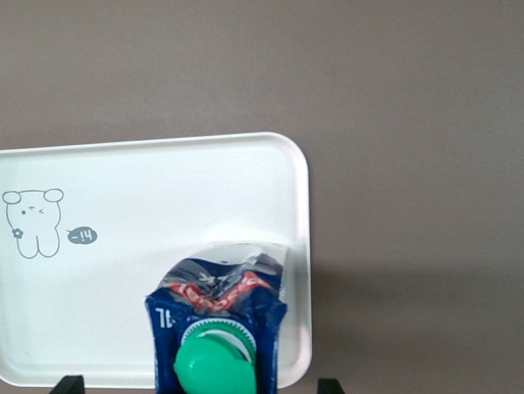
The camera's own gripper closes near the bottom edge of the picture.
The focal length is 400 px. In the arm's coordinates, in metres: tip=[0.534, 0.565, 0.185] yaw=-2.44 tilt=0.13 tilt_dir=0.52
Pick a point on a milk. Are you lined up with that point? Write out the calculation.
Milk: at (216, 371)
Going straight down, the gripper lands at: (207, 382)
Gap right in the picture ≈ 0.003 m
Gap up in the picture ≈ 0.005 m
Picture right, in the arm's axes = (cos(yaw), sin(yaw)) = (cos(-2.44), sin(-2.44)) = (-0.764, -0.645)
Picture up, in the arm's axes = (-sin(yaw), cos(yaw)) = (0.645, -0.764)
Move = gap right * picture right + gap up * picture up = 0.003 * (-0.764, -0.645) + 0.005 * (0.645, -0.764) = (0.001, -0.006) m
Goal = tip + move = (0.534, 0.565) + (0.001, -0.006) = (0.535, 0.559) m
Distance to move = sqrt(0.001^2 + (-0.006)^2) = 0.006 m
Lined up (within 0.02 m)? 0.006 < 0.02, so yes
